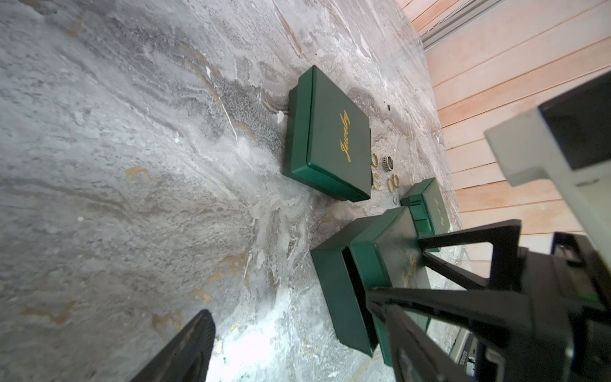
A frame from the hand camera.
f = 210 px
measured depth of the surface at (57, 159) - 9.0 centimeters
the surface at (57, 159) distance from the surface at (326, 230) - 17.3 centimeters
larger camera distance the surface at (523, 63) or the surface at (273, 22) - the surface at (523, 63)
